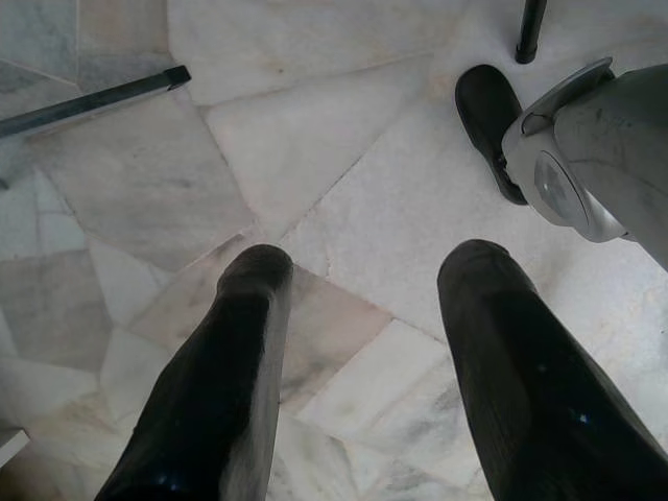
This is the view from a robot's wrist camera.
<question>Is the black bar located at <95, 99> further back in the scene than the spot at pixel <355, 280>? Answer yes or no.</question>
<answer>No.</answer>
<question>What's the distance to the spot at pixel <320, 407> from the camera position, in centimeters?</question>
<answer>Around 77.3 cm.</answer>
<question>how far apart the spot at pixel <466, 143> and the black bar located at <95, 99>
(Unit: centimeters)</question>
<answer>Around 47.8 cm.</answer>
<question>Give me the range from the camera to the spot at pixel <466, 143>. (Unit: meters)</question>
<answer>Around 0.563 m.</answer>
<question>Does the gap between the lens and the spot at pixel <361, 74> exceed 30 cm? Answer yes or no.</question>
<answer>Yes.</answer>
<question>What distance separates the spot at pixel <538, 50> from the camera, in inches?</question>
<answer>Around 20.1 in.</answer>
